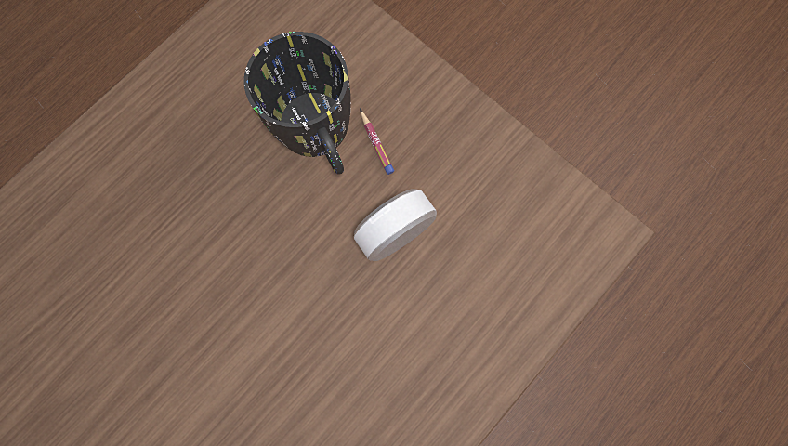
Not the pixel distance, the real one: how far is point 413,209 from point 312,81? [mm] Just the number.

205

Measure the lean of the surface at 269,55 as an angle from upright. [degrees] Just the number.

1

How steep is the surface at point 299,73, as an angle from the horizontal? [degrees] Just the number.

84

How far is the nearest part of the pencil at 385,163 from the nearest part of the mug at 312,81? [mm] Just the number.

14

